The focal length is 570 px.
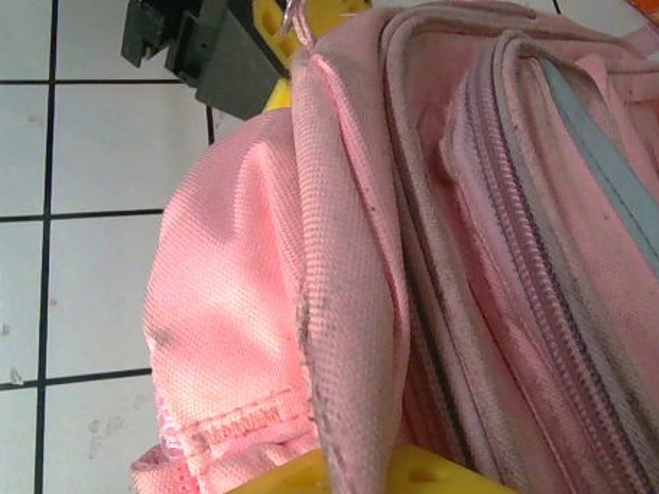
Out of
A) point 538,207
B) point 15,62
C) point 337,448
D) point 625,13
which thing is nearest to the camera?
point 337,448

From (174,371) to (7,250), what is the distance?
27.6 centimetres

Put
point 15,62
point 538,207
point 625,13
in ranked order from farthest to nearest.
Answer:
point 625,13 > point 15,62 > point 538,207

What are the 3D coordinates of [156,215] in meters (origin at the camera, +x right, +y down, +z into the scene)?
(-0.106, -0.019, 0.357)

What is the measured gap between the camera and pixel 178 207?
11.5 cm

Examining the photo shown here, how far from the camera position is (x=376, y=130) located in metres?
0.096

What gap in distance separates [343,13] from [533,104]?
6.21 inches

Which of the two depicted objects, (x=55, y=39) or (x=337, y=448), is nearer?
(x=337, y=448)

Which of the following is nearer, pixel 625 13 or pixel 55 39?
pixel 55 39

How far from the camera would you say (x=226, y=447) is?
10.4 centimetres

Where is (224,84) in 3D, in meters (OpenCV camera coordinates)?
(-0.048, -0.074, 0.265)

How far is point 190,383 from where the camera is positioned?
106 millimetres

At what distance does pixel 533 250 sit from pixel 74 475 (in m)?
0.275

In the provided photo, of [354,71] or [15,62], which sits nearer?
[354,71]

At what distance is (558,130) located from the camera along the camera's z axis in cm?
13.1

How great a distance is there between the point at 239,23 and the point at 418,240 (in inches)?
6.61

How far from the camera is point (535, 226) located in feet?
0.375

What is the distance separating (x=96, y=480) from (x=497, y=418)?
26.4 centimetres

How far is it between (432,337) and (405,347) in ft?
0.059

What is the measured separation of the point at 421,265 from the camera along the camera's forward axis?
0.338ft

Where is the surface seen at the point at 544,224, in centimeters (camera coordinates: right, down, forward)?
(4.4, -0.5, 11.5)

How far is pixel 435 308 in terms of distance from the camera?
0.331ft

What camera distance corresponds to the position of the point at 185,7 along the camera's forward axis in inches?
10.21
